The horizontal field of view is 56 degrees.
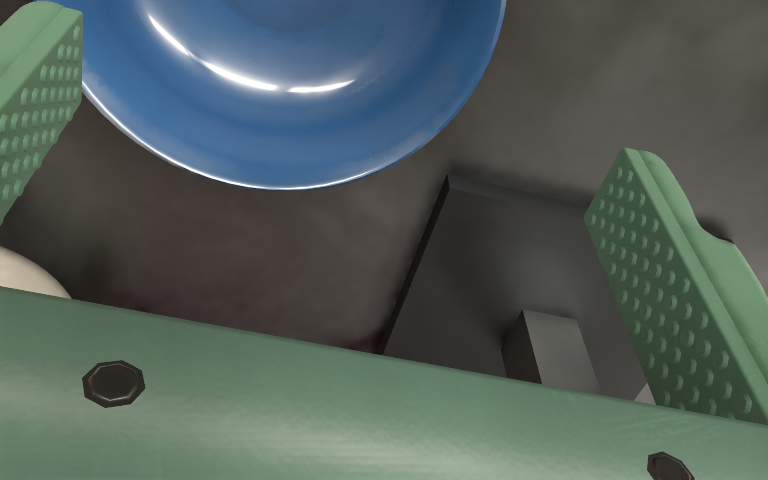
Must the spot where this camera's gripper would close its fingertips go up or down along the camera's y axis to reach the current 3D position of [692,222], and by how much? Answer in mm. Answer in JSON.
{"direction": "down", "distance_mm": 21}

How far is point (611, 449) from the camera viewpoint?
0.068m

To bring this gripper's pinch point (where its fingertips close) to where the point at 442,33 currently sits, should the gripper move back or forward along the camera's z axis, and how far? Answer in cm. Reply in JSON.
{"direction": "forward", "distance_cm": 5.6}

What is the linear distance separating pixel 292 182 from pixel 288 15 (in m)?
0.053

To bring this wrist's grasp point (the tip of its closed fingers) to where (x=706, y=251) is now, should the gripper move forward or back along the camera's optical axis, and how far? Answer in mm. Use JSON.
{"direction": "back", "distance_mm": 24}

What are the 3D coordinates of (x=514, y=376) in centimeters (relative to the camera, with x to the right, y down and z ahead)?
(5.2, 5.5, 28.8)

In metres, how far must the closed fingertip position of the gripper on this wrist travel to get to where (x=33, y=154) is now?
0.062

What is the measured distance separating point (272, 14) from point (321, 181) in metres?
0.056

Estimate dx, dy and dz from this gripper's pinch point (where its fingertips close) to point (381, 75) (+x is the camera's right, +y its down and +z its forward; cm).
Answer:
(0.4, -2.6, 7.1)

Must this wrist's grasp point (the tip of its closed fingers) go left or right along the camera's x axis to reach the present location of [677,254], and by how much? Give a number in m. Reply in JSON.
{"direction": "right", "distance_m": 0.057}

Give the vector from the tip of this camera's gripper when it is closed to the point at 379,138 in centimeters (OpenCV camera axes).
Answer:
(0.4, -0.6, 6.1)

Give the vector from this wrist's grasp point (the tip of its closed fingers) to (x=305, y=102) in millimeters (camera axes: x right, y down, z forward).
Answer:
(-20, -19, 76)

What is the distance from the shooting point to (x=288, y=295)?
0.299 m

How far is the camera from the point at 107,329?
62 mm

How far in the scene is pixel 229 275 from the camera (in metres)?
0.292

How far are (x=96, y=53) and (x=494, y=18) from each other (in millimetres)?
106

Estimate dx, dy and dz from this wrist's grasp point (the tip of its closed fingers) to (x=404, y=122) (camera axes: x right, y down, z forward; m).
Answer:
(0.011, -0.010, 0.058)

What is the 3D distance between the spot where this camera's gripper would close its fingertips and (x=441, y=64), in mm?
63

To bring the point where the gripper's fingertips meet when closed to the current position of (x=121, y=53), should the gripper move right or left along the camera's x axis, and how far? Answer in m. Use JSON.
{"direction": "left", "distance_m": 0.068}

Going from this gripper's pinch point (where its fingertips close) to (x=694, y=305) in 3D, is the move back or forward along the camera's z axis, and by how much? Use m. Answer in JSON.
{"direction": "back", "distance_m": 0.032}
